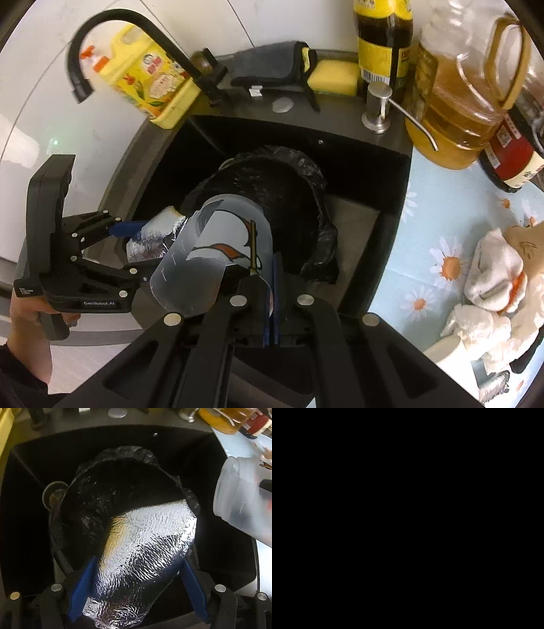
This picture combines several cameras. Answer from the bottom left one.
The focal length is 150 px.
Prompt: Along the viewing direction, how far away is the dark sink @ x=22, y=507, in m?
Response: 0.229 m

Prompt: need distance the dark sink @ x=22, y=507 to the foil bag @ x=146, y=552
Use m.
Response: 0.258 m

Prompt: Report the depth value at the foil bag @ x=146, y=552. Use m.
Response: 0.099 m

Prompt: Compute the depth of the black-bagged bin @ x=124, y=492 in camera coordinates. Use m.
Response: 0.351 m

